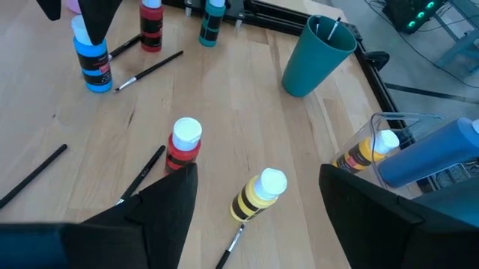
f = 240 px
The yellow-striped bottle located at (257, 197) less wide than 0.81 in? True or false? false
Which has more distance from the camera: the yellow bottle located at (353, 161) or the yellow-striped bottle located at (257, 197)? the yellow bottle
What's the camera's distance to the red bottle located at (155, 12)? 13.9 in
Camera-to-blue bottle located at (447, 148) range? 12.4 in
